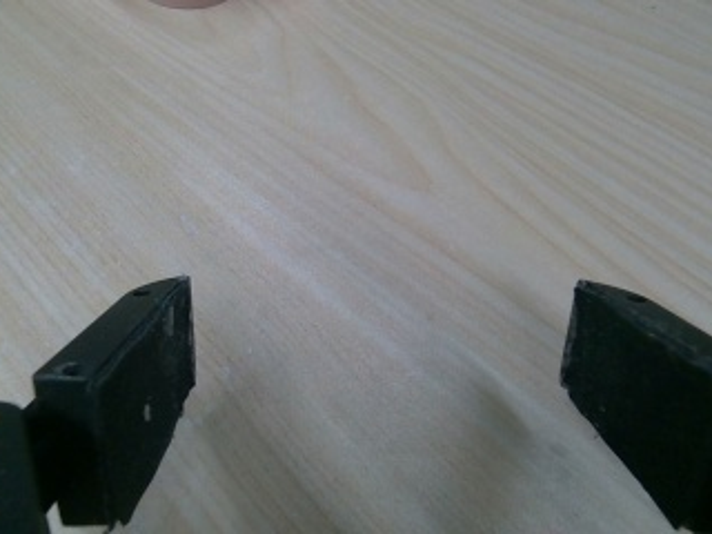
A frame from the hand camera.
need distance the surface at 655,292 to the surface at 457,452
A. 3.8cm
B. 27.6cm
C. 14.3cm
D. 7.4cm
D. 7.4cm

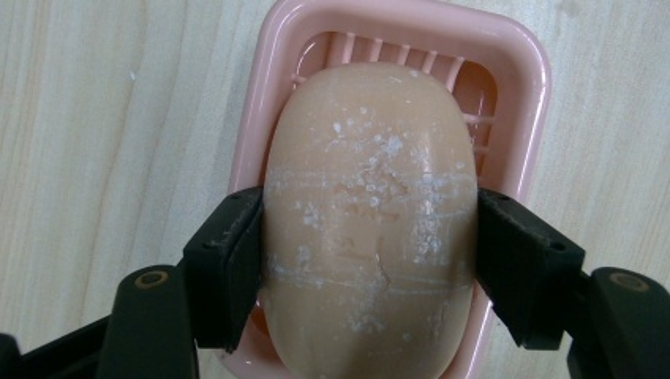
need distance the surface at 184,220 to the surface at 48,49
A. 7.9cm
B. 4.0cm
A. 7.9cm

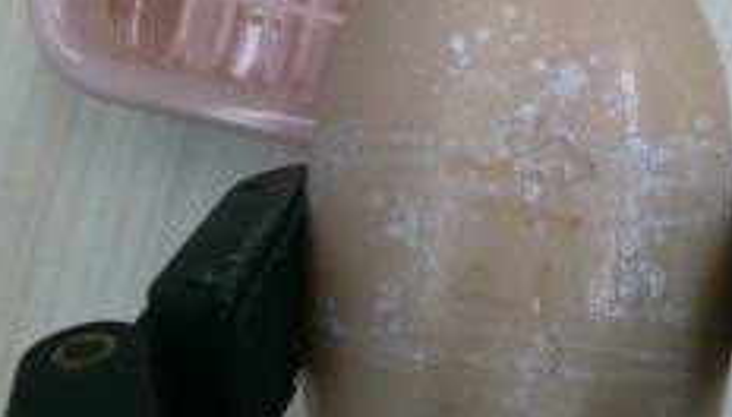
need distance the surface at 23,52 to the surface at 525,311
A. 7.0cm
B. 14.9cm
B. 14.9cm

